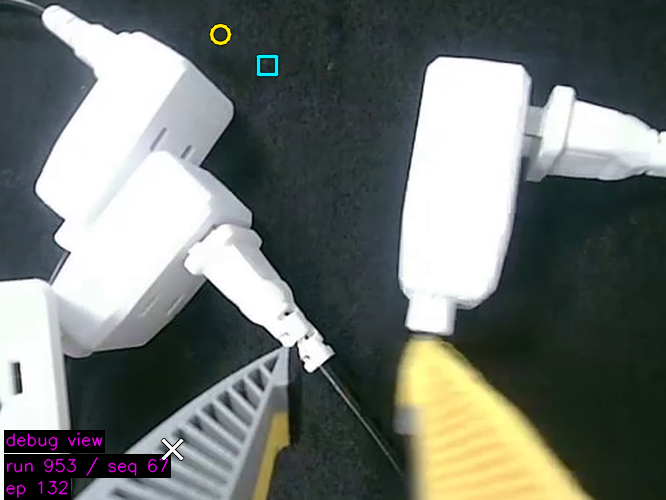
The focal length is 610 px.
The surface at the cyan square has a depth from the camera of 171 mm.
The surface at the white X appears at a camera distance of 92 mm.
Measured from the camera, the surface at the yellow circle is 177 mm away.
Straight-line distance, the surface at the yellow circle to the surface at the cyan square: 19 mm.
